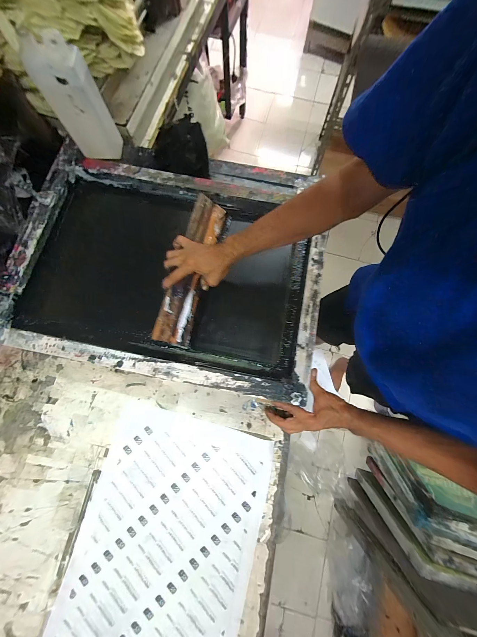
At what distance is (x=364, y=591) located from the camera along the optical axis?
83.8 centimetres

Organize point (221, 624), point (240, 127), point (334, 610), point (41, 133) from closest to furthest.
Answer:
1. point (221, 624)
2. point (41, 133)
3. point (334, 610)
4. point (240, 127)

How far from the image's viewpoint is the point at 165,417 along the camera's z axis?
18.53 inches

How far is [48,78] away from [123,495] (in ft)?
2.63

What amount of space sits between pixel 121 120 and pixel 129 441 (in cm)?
81.3

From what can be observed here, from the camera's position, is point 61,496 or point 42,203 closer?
point 61,496

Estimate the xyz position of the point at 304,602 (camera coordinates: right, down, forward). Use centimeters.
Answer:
(30.5, 130.5, 104.9)

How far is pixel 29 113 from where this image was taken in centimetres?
60.8

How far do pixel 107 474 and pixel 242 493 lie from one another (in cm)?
26.8

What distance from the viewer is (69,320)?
0.51 m

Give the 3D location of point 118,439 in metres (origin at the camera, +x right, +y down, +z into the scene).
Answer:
(-0.244, 0.245, 0.462)

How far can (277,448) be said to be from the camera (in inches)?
18.24

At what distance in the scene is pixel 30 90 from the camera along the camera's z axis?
567 mm

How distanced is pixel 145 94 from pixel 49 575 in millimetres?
1150

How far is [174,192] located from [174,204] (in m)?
0.03

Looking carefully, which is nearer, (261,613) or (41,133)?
(261,613)

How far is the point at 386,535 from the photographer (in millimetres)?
839

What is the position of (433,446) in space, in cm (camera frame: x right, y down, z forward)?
(29.4, 19.3, 34.3)

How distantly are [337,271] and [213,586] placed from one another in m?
1.44

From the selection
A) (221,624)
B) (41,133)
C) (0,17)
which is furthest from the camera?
(41,133)

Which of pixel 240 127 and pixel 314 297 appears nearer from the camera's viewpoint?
pixel 314 297

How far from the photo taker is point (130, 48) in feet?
1.82

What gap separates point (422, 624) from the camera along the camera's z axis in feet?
1.95
